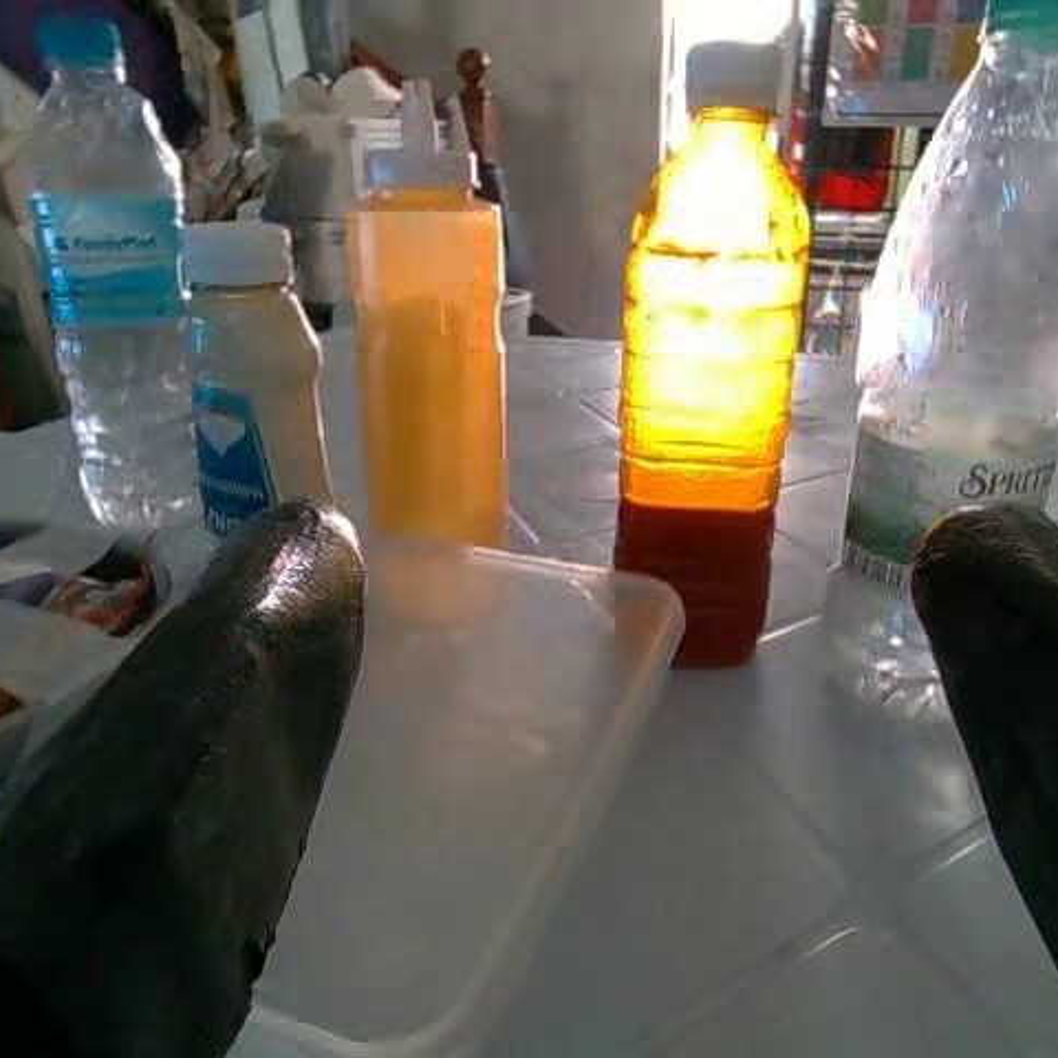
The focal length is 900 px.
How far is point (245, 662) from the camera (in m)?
0.068
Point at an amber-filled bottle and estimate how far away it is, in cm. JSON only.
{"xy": [706, 355], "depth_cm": 29.4}
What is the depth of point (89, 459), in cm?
40.6
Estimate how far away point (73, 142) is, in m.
0.364
